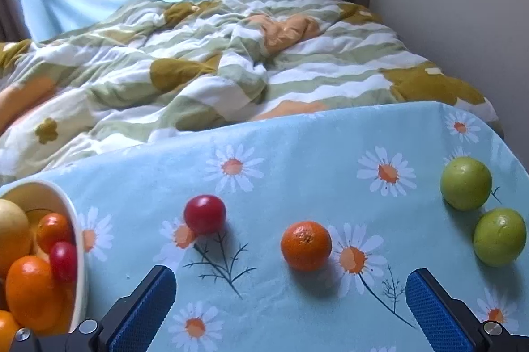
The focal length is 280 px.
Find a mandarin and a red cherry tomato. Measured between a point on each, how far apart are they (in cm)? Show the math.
Mandarin: pixel (305, 244), depth ≈ 18.1 cm
Red cherry tomato: pixel (205, 212), depth ≈ 19.4 cm
Difference in the image plane ≈ 7.5 cm
Depth difference = 19.4 - 18.1 = 1.3 cm
Straight-line distance = √(difference in the image plane² + depth difference²) = √(7.5² + 1.3²) = 7.6 cm
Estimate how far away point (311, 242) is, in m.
0.182
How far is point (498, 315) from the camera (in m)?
0.181
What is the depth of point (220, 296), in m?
0.184
